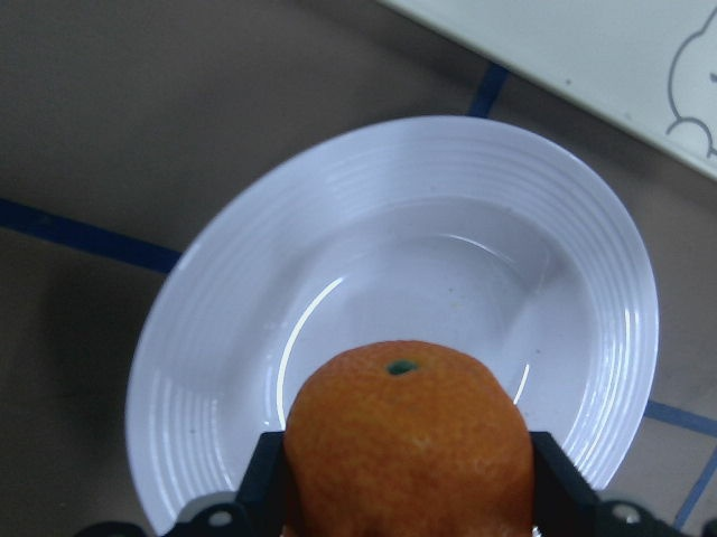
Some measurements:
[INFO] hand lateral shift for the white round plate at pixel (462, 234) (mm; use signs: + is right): +25
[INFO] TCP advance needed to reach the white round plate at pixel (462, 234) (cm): 4.2
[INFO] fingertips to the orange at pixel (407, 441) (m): 0.047
